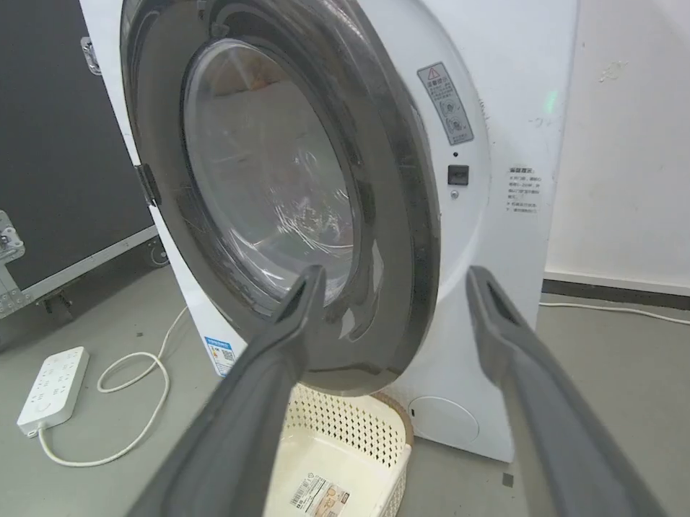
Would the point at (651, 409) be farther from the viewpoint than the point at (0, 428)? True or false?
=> false
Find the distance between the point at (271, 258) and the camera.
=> roughly 0.557 m
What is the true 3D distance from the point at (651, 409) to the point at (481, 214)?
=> roughly 0.567 m
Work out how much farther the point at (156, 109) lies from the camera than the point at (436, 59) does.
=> roughly 0.152 m
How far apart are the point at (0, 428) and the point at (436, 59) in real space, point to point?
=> roughly 1.120 m
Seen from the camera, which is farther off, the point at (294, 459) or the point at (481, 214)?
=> the point at (294, 459)
